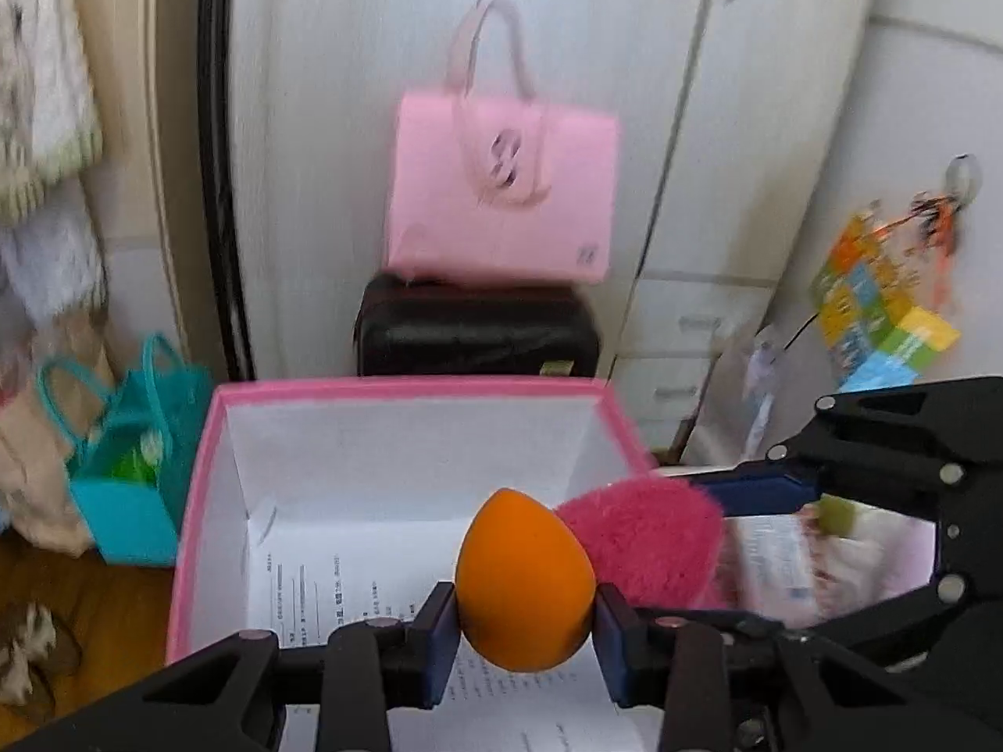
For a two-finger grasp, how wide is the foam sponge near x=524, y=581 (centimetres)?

3.5 cm

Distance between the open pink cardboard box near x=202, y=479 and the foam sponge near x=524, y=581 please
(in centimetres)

16.7 cm

